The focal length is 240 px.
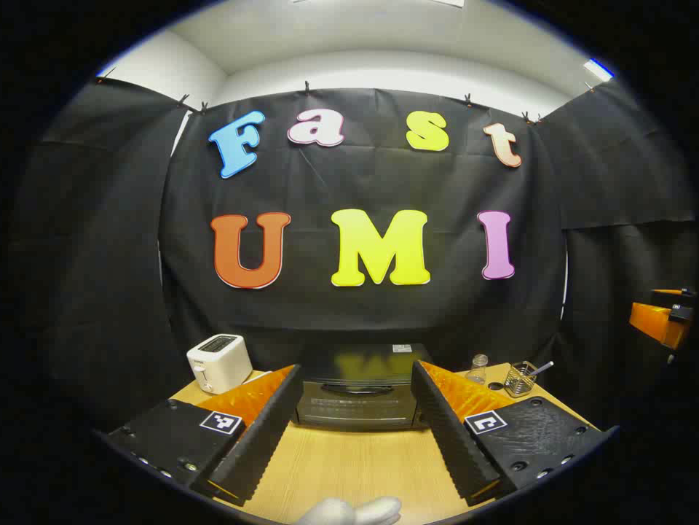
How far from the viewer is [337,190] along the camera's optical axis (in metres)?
0.773

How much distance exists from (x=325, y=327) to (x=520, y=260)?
0.785 metres

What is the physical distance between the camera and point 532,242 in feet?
2.327

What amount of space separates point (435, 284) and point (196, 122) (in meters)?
1.271

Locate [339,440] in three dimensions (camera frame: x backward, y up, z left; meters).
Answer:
(-0.366, -0.442, 0.028)

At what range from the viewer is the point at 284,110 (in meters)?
0.781

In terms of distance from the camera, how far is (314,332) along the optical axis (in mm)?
731

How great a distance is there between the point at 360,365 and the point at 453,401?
398 mm

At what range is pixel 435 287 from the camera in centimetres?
73.8

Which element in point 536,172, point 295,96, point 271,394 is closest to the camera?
point 271,394

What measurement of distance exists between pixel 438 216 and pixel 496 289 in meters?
0.374

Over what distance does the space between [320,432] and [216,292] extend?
2.032 ft

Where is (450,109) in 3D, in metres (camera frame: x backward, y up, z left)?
(-0.776, 0.814, -0.453)

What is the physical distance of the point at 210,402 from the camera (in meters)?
0.077

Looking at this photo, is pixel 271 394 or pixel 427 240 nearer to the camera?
pixel 271 394

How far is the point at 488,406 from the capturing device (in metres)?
0.070

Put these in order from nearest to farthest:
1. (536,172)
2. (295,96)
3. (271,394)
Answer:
(271,394), (536,172), (295,96)

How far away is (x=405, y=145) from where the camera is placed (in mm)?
777

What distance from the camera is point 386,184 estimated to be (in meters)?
0.776

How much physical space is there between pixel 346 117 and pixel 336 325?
90.6 centimetres

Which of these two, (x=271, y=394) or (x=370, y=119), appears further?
(x=370, y=119)

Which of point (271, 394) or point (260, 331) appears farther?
point (260, 331)

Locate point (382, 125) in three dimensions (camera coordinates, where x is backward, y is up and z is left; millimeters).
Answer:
(-778, 629, -125)
